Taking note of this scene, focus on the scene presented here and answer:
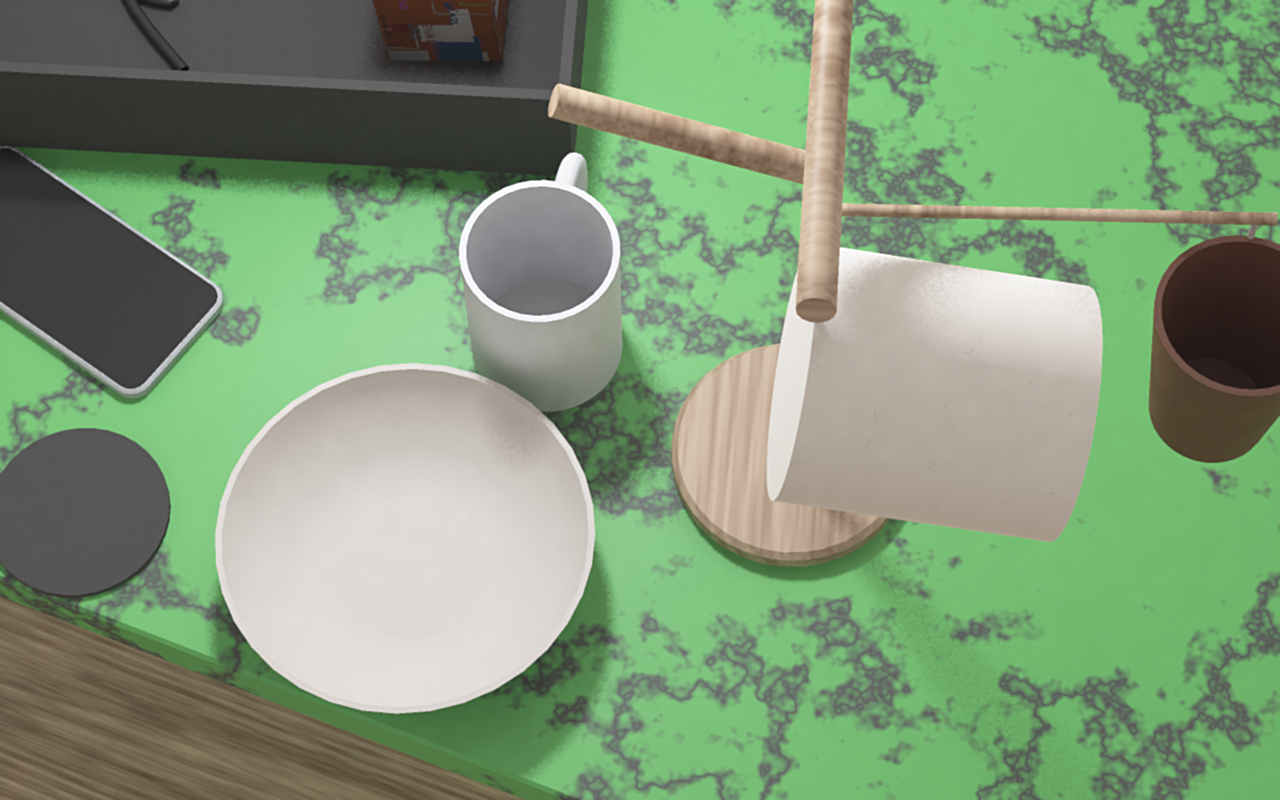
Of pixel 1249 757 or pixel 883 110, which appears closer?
pixel 1249 757

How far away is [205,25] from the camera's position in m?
1.562

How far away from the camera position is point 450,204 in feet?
4.978

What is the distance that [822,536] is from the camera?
1420 mm

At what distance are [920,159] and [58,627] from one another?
1045mm

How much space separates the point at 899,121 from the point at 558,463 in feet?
0.909

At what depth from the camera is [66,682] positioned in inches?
90.61

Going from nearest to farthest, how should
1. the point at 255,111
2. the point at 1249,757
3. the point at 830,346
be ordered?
the point at 830,346 < the point at 1249,757 < the point at 255,111

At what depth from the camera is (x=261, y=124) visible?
1497 mm

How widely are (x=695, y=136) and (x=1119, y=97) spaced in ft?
1.433

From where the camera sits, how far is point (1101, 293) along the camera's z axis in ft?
4.895

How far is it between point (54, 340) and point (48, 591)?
13.5 centimetres

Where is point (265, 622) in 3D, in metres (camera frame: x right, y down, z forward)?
(-0.177, 0.105, 1.390)

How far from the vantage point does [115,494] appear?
4.735ft

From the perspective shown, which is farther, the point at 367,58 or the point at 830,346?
the point at 367,58

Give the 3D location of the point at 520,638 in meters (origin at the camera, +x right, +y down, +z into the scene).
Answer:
(-0.057, 0.113, 1.392)

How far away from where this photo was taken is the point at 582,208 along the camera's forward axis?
1.416m
